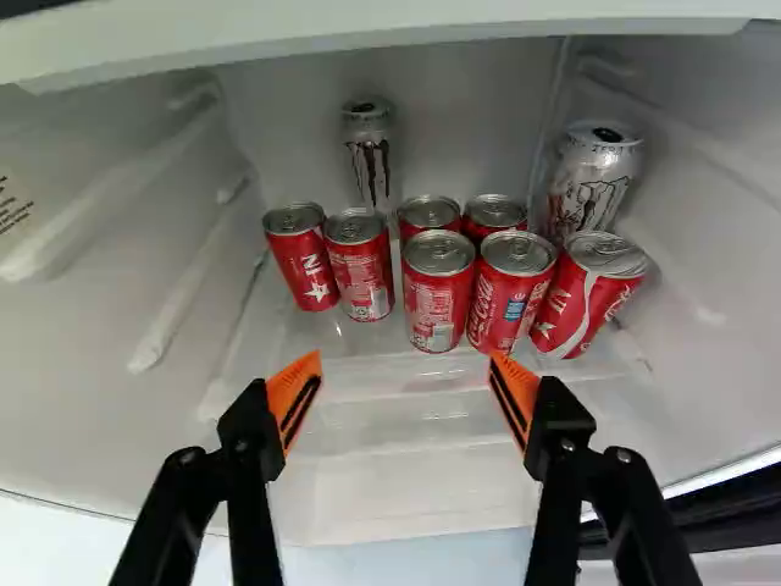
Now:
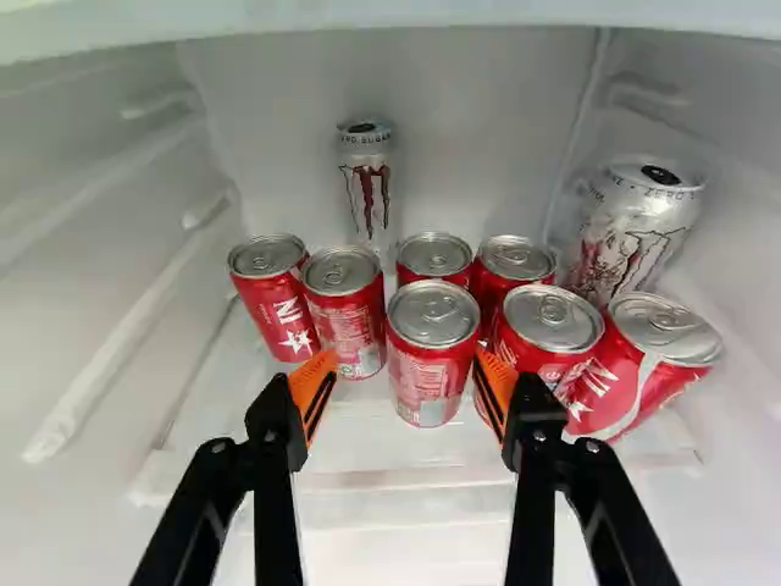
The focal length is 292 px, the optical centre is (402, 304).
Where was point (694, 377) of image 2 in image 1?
[626, 287]
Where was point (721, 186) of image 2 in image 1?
[658, 141]
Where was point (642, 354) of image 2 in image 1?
[586, 272]
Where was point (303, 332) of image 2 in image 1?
[324, 284]
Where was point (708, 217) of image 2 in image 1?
[649, 168]
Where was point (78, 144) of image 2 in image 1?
[143, 131]
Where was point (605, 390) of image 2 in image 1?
[563, 307]
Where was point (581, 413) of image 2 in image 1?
[549, 331]
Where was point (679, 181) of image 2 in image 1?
[622, 138]
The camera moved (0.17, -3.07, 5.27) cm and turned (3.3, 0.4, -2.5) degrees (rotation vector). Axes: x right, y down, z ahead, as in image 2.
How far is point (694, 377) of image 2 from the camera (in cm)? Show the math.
In image 1: (626, 287)
Lens distortion: small
Corrected for the turn = (626, 287) rotated by (-3.3, -0.4, 2.5) degrees = (623, 314)
Disparity in x = 623 - 694 = -71 px
Pixels from centre = 623 - 402 = 221 px
Depth = (focal length * move right - pixels from centre * move ahead) / disparity = (292 * 0.17 - 221 * 5.27) / (-71) = (49.64 - 1164.67) / (-71) = -1115.03 / (-71) = 15.7 cm
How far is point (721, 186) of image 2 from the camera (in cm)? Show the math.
In image 1: (658, 141)
Lens distortion: too large to triangulate
Estimated depth ~ 17.6 cm
